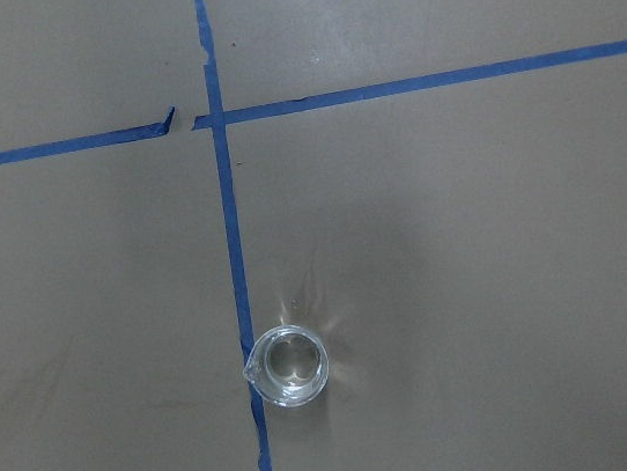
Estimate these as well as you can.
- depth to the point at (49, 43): 42.9 centimetres
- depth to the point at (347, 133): 40.6 centimetres
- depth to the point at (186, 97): 41.7 centimetres
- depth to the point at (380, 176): 40.1 centimetres
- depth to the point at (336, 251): 39.6 centimetres
